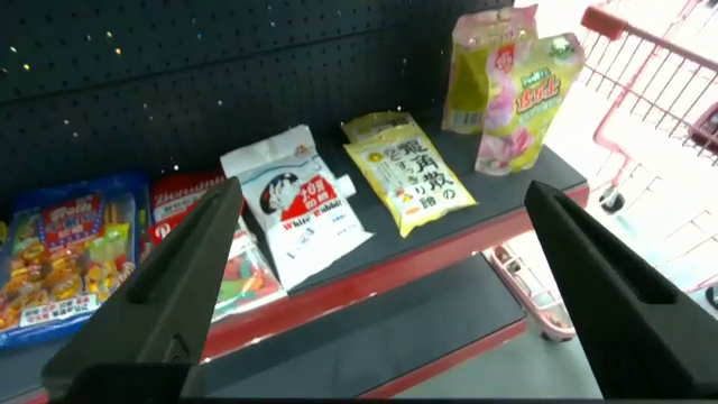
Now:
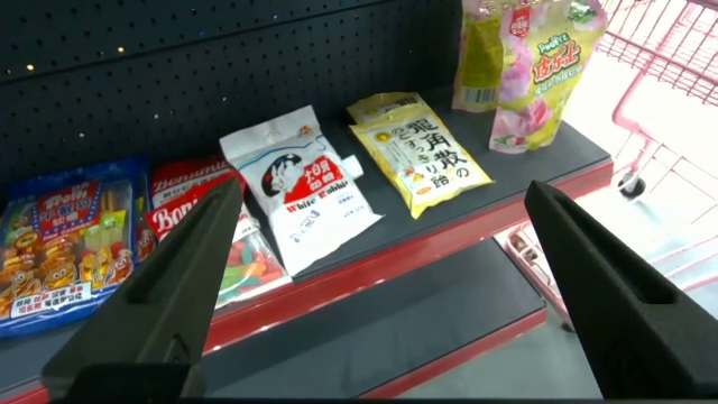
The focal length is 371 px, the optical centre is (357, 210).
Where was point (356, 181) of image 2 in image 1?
[349, 199]
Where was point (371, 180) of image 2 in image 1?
[364, 198]
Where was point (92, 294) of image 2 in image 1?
[97, 305]
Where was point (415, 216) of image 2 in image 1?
[404, 234]
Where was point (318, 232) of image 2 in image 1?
[312, 249]
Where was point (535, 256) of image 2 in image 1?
[518, 268]
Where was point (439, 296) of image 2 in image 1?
[425, 306]
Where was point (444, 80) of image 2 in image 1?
[435, 101]
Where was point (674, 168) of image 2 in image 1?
[650, 187]
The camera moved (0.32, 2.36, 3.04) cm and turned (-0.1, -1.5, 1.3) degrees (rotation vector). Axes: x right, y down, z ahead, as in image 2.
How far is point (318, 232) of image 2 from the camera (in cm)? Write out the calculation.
In image 1: (312, 249)
Lens distortion: small
Without the rotation = (312, 249) rotated by (0.1, 1.5, -1.3) degrees = (323, 249)
Parallax in y = 249 − 232 = 17 px
Pixels from centre = 249 − 210 = 39 px
Depth = (focal length × move down − pixels from centre × move ahead) / parallax = (371 × 2.36 − 39 × 3.04) / 17 = (875.56 − 118.56) / 17 = 757 / 17 = 44.5 cm
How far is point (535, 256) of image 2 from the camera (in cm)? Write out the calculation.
In image 1: (518, 268)
Lens distortion: small
Without the rotation = (518, 268) rotated by (0.1, 1.5, -1.3) degrees = (531, 264)
Parallax in y = 264 − 256 = 8 px, too small to triangulate
Estimated depth ≈ 87.5 cm
